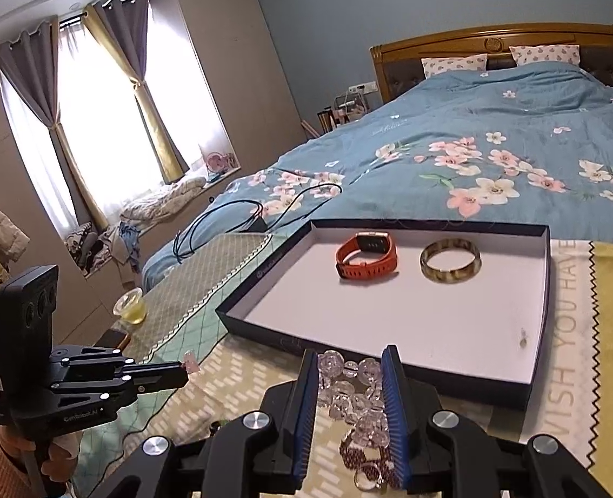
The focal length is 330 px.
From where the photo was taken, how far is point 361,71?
236.7 cm

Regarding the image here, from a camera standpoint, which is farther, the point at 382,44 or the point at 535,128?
the point at 382,44

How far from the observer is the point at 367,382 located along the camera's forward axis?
14.0 cm

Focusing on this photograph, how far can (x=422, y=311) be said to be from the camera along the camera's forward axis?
10.80 inches

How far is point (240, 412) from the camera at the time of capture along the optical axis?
0.251m

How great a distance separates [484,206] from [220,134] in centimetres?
243.5

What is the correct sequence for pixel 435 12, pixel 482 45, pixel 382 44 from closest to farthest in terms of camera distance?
pixel 482 45
pixel 435 12
pixel 382 44

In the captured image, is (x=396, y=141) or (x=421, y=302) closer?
(x=421, y=302)

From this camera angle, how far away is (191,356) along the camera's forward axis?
25.7cm

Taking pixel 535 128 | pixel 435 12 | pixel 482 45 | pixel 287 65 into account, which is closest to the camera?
pixel 535 128

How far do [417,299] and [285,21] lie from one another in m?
3.042

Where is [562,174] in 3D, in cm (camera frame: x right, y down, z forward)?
(56.7, -18.6, 57.1)

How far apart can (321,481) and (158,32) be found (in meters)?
3.107

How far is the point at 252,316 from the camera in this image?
36.3 cm

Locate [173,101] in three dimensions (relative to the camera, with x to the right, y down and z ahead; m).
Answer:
(-1.129, -1.231, 2.412)

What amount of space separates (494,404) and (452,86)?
1909 millimetres

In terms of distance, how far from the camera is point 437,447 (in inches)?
2.56

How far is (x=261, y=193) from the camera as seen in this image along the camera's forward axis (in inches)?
43.77

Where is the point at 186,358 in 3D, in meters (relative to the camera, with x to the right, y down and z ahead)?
(-0.103, 0.088, 0.254)

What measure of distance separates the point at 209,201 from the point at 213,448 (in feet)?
8.208

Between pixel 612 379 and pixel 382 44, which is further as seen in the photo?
pixel 382 44

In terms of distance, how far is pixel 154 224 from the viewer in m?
2.119

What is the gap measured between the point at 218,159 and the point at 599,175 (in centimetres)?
260.1
